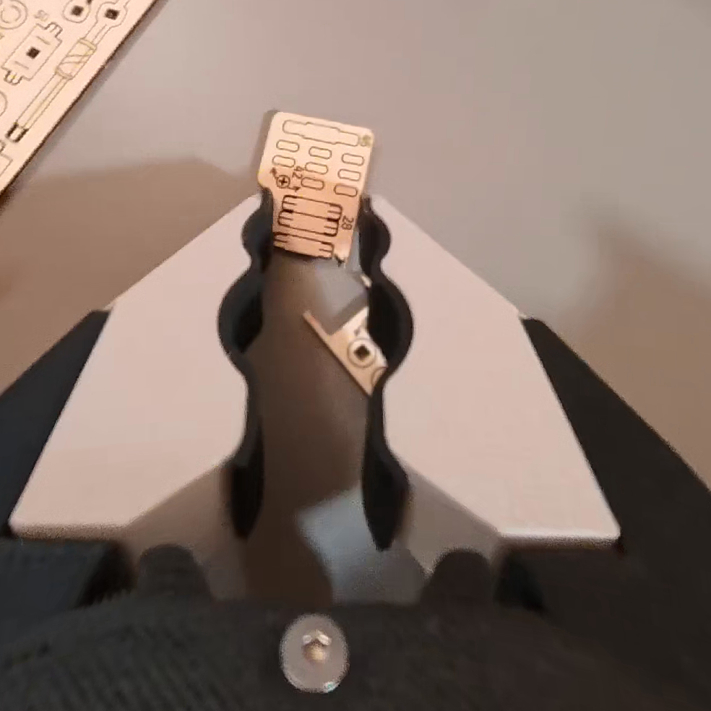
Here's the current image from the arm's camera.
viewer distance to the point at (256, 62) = 15.2 centimeters
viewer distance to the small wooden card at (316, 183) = 15.0 centimeters
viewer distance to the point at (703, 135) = 16.1 centimeters
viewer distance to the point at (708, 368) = 15.7 centimeters
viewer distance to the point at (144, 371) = 8.3 centimeters
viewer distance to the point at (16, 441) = 7.3 centimeters
